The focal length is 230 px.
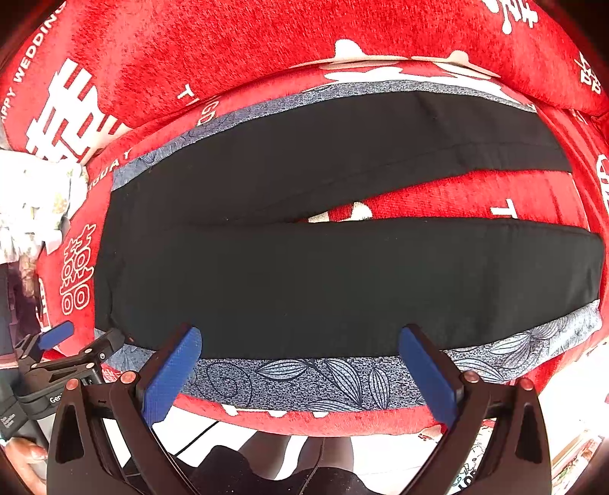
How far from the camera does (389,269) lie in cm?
19.2

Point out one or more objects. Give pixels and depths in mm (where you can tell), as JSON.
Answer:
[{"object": "red cover", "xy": [228, 46]}, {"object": "patterned mat", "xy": [324, 377], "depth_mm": 191}]

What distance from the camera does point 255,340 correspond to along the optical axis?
0.21 meters

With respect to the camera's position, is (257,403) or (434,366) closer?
(434,366)

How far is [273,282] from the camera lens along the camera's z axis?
214mm

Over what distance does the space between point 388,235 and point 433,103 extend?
201 mm

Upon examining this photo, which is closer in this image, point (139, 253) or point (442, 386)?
point (442, 386)

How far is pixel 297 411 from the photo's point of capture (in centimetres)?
20.9

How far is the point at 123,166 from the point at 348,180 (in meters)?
0.41

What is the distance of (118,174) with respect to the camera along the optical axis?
1.082 feet

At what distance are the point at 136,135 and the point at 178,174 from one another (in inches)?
8.87

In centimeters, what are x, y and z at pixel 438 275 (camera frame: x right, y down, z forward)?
(12.2, 1.2, 18.0)

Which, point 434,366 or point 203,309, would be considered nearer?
point 434,366

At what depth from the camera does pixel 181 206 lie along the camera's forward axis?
264mm

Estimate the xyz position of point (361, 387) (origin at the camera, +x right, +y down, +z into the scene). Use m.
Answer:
(0.055, 0.110, 0.181)

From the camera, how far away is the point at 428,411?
6.70 inches

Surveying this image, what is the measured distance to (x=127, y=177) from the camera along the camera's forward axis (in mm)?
321

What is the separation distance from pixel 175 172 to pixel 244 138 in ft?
0.37
